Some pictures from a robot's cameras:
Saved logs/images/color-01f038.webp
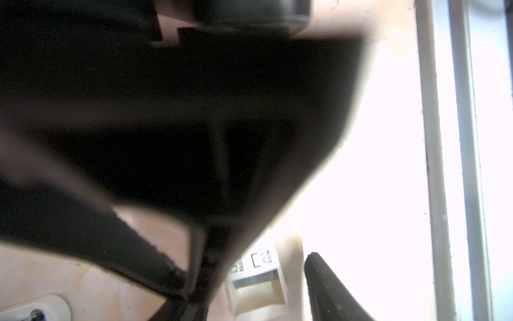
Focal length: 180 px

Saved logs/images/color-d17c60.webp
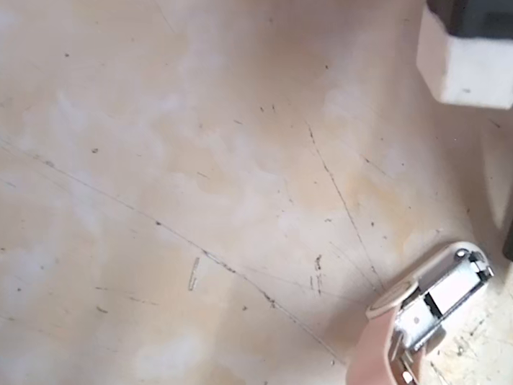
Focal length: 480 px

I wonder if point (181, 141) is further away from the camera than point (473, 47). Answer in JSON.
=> {"estimate": true}
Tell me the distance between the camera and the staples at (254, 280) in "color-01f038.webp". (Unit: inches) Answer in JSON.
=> {"estimate_in": 4.0}
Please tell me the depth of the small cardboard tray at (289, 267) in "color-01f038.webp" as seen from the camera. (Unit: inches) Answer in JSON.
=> {"estimate_in": 4.1}
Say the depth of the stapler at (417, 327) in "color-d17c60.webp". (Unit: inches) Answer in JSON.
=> {"estimate_in": 7.6}
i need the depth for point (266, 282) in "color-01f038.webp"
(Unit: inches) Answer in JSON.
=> {"estimate_in": 4.0}
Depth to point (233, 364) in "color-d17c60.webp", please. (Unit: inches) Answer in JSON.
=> {"estimate_in": 8.0}
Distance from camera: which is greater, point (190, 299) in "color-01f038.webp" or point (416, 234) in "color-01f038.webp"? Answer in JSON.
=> {"estimate": "point (416, 234) in \"color-01f038.webp\""}
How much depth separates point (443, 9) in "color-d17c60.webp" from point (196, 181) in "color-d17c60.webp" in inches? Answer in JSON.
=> {"estimate_in": 2.9}
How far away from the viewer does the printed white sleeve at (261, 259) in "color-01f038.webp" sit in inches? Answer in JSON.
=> {"estimate_in": 4.0}
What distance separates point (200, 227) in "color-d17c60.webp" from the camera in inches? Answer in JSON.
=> {"estimate_in": 8.4}
